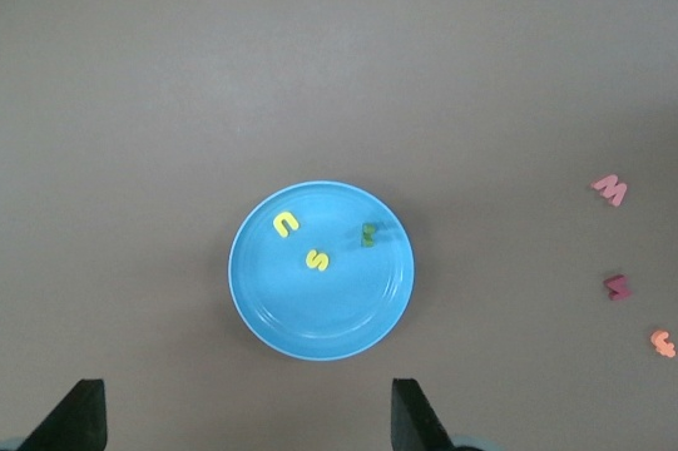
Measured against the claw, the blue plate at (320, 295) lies right.
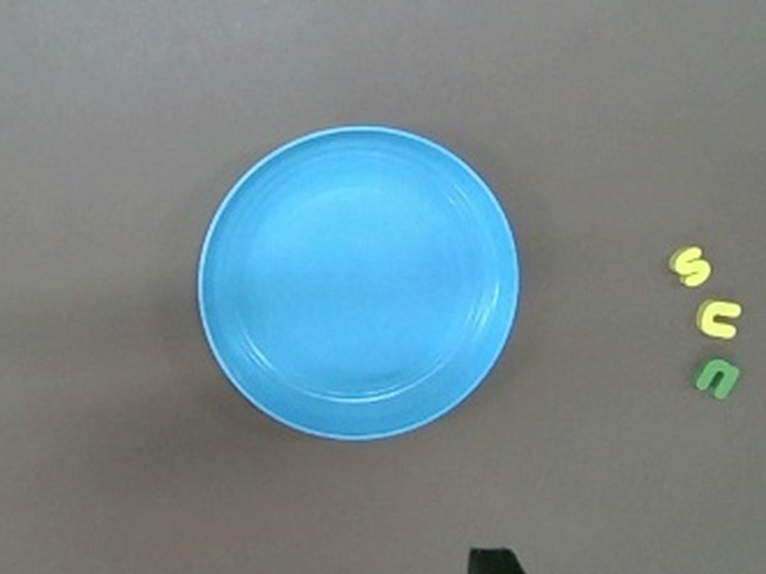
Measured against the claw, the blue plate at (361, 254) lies right.
